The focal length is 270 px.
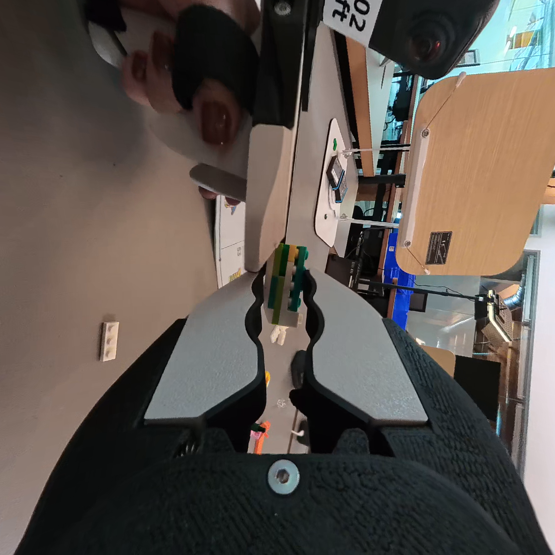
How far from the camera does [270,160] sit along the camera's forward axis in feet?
0.34

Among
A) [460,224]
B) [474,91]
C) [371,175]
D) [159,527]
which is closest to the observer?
[159,527]

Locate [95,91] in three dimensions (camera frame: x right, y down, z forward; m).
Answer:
(-0.097, -0.099, 0.154)

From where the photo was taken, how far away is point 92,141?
155 millimetres

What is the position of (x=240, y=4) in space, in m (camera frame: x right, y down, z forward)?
(-0.014, -0.106, 0.111)

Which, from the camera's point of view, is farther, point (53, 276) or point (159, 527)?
point (53, 276)

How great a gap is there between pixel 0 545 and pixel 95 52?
25.7 cm

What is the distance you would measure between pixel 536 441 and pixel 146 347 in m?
4.37

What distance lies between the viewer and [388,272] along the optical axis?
193.8cm

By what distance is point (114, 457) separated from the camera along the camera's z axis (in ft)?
0.18

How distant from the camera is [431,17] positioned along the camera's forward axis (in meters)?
0.13

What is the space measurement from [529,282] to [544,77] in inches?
161.10

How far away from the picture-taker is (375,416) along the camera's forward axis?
2.42 inches

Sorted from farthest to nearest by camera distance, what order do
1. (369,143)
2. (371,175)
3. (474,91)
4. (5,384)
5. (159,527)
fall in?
(371,175)
(369,143)
(474,91)
(5,384)
(159,527)

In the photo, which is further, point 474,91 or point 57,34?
point 474,91

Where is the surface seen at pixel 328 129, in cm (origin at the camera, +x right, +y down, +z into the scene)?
(9.7, -27.4, 51.5)

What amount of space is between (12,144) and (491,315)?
6.182 ft

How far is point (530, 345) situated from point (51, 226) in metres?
4.40

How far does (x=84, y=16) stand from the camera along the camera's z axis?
14.6 cm

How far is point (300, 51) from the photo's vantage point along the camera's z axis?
0.10 metres

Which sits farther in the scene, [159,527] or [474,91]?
[474,91]

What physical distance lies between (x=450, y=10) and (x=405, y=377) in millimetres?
166

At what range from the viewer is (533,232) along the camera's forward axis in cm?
336.9
